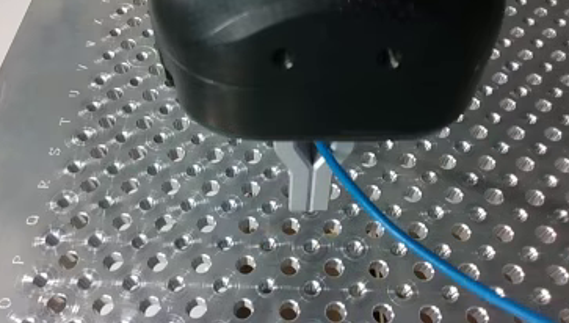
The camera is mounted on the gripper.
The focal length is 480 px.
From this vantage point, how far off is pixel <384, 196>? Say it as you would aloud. nine inches
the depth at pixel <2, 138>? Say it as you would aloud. ten inches
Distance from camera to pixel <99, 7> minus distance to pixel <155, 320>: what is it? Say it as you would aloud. four inches
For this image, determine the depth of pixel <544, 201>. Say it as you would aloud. nine inches
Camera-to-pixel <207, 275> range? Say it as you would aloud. eight inches
